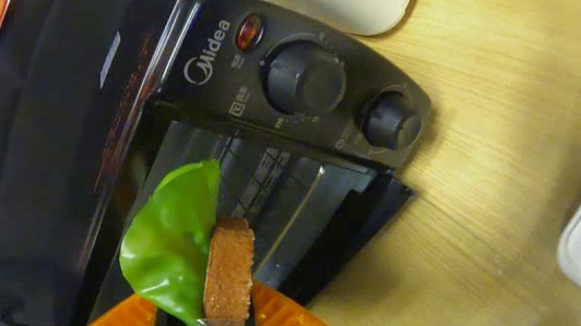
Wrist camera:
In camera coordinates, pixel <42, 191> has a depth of 0.55 m.
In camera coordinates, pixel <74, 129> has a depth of 0.53 m.
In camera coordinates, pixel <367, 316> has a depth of 0.24 m.
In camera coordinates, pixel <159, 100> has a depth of 0.12 m.
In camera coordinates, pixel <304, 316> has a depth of 0.12 m.
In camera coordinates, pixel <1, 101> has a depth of 0.43 m.
